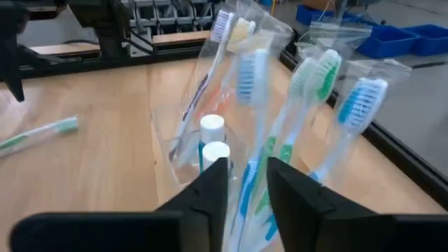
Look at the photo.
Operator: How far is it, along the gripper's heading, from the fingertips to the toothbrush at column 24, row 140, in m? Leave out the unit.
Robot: 0.197
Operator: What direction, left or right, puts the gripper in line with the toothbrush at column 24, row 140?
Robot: left
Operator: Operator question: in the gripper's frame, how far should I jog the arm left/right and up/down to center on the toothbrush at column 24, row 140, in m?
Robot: left by 0.299 / down by 0.074
